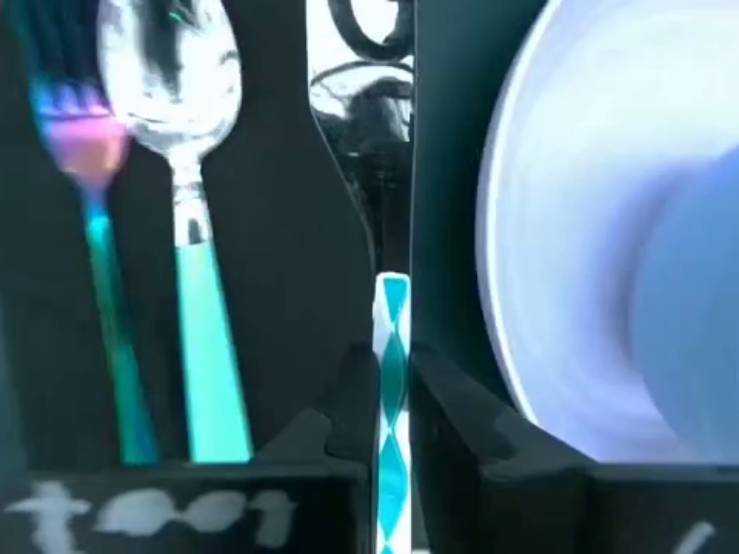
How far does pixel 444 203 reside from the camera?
19.9 centimetres

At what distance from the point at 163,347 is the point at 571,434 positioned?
0.15 metres

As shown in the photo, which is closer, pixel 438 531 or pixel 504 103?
pixel 438 531

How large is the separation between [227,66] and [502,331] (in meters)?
0.13

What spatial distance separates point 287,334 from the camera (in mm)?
182

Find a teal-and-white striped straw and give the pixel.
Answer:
(391,333)

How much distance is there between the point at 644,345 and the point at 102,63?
0.21 m

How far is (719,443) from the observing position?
0.16 meters

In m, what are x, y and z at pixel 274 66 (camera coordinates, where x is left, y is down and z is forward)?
(0.033, -0.073, 0.173)

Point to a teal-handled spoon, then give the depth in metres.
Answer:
[183, 93], 0.158 metres

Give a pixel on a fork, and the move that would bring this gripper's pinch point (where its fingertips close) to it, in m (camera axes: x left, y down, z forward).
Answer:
(86, 139), offset (0.097, -0.064, 0.046)

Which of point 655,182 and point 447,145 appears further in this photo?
point 655,182

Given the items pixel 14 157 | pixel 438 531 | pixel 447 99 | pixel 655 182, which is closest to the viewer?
pixel 438 531

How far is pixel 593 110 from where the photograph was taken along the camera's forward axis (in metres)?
0.21

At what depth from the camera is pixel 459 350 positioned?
0.675 feet

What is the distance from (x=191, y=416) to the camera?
172 millimetres

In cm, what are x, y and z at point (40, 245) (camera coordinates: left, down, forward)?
(10.6, -1.0, 15.6)

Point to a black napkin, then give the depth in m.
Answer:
(271,245), 0.179 m

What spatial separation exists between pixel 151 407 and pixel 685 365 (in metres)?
0.18

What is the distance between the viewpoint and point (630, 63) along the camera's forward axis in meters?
0.21

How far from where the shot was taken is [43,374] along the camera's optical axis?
0.520 ft
